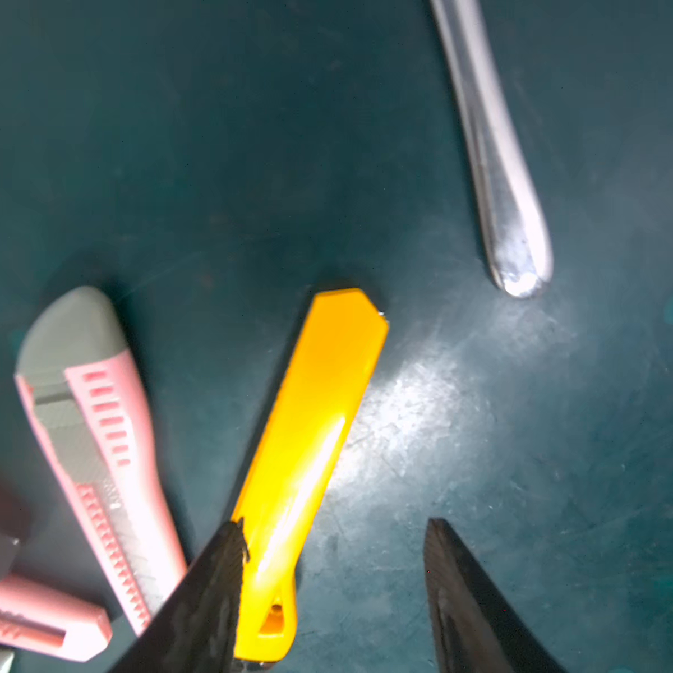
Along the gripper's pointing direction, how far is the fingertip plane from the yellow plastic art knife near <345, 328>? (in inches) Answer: 1.6
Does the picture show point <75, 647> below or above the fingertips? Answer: Below
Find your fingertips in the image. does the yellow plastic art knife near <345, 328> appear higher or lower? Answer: Higher
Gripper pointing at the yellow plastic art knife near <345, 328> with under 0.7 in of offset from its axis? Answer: No
